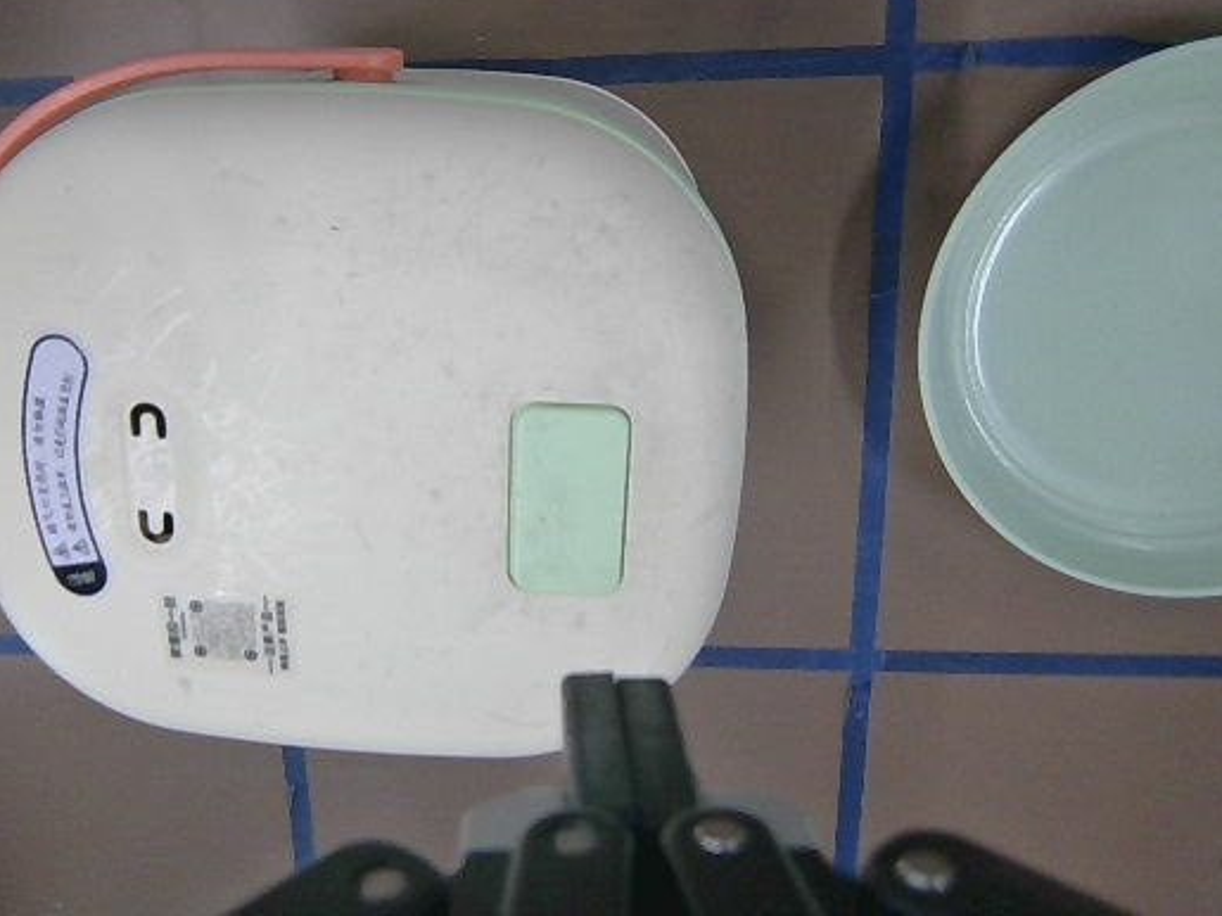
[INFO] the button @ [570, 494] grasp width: 2.6 cm
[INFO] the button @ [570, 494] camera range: 24.1 cm
